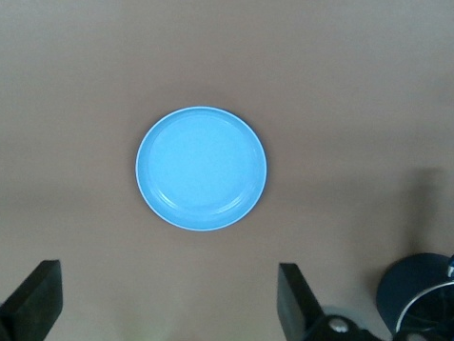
**Question:** So is the blue plate seen at (200, 160) left of the fingers, or right of them?
**Answer:** right

**Question:** How far must the end effector move forward until its tips are level with the blue plate seen at (200, 160)?
**Answer:** 16.3 in

